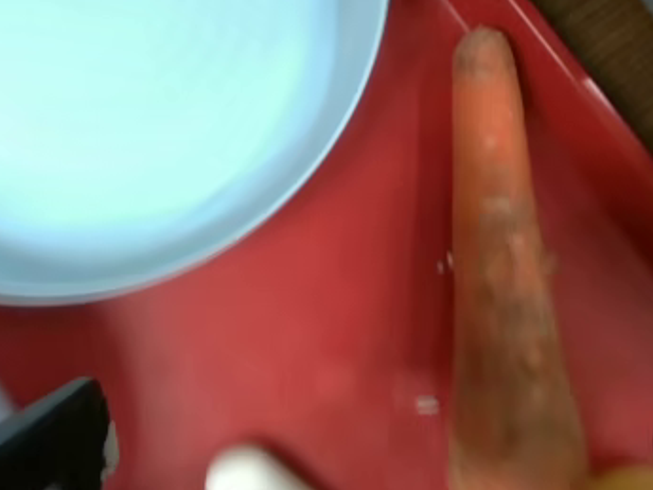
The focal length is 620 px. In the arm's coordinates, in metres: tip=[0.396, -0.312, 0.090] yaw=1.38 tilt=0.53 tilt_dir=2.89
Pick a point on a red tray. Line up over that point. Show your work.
Red tray: at (281, 350)
Spot straight below the gripper: (375, 325)
Error right in the picture ≈ -0.028 m
Error up in the picture ≈ -0.007 m
Picture right, in the arm's axes = (cos(yaw), sin(yaw)) = (cos(1.38), sin(1.38)) = (0.190, 0.982)
Picture up, in the arm's axes = (-sin(yaw), cos(yaw)) = (-0.982, 0.190)
Move = error right * picture right + error up * picture up = -0.028 * (0.190, 0.982) + (-0.007) * (-0.982, 0.190) = (0.002, -0.029) m
Target = tip + move = (0.396, -0.312) + (0.002, -0.029) = (0.398, -0.341) m
Length of the move = sqrt(0.002^2 + (-0.029)^2) = 0.029 m
Lined up already (within 0.02 m)? 0.029 >= 0.02, so no
